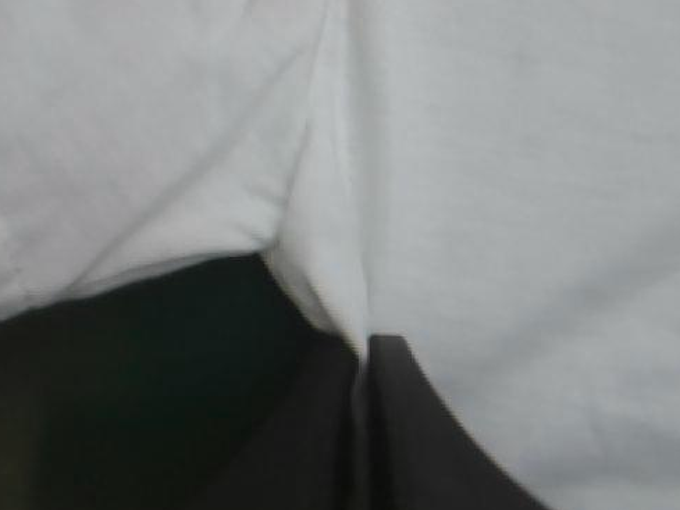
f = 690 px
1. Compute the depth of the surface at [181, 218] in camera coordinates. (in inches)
5.0 inches
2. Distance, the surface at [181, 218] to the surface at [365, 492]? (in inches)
2.2 inches
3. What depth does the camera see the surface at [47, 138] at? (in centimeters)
12.8 centimeters
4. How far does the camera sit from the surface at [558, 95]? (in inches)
5.3 inches
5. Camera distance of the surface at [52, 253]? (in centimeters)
12.7 centimeters
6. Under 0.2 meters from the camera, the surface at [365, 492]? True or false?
True
